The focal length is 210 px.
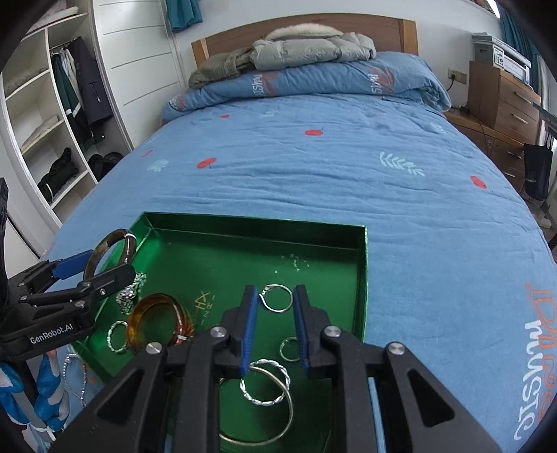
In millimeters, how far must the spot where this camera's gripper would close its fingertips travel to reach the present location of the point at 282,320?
62

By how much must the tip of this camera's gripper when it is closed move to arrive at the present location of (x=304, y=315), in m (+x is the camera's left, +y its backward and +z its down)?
(-0.012, 0.037, 0.000)

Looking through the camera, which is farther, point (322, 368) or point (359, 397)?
point (322, 368)

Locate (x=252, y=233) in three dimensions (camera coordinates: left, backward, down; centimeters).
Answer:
(2.6, -23.9, -0.1)

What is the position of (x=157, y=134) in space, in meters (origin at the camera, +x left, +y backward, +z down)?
(0.564, -0.827, -0.476)

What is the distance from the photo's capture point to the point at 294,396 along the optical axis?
0.13m

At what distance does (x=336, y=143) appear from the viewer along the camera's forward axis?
409 millimetres

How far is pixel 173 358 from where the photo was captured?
6.2cm

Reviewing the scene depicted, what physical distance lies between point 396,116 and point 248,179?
548 millimetres

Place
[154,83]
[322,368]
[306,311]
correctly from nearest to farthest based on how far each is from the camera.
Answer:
[322,368] < [306,311] < [154,83]

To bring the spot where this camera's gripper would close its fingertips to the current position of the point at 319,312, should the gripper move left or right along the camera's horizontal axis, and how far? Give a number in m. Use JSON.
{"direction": "right", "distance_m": 0.019}

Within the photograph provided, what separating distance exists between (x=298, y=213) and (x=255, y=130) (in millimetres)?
372

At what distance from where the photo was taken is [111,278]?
0.387 ft

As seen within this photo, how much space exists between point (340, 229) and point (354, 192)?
0.379 ft

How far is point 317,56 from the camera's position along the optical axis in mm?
702

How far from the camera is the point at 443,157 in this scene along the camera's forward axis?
338mm

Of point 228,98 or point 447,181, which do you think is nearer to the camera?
point 447,181

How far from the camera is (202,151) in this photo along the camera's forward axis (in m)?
0.49

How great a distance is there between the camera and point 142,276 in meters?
0.23

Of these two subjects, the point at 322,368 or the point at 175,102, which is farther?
the point at 175,102

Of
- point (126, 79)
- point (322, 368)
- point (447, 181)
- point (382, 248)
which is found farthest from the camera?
point (126, 79)

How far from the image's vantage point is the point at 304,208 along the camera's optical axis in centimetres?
28.2

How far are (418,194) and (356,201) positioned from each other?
10.7 centimetres

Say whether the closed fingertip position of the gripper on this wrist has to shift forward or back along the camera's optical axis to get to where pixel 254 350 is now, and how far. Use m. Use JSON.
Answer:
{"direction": "forward", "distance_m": 0.031}

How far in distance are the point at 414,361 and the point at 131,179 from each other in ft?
2.13

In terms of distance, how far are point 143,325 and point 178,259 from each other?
9.4 cm

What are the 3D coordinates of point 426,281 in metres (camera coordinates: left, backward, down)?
(-0.153, -0.174, 0.048)
